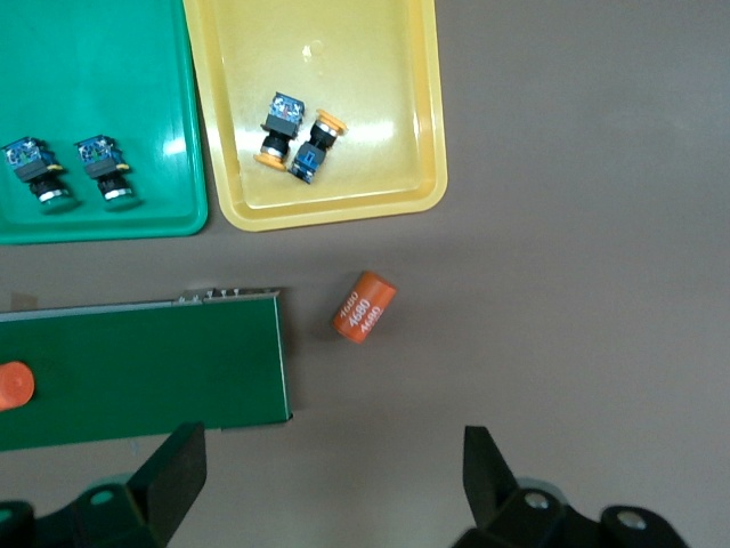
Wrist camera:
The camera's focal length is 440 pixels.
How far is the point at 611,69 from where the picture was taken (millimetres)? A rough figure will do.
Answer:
540
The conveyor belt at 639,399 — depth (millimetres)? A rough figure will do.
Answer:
No conveyor belt in view.
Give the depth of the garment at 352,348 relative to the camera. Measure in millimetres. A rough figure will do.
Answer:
Can't see any garment.
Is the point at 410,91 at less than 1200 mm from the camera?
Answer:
Yes.
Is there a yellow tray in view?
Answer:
Yes.
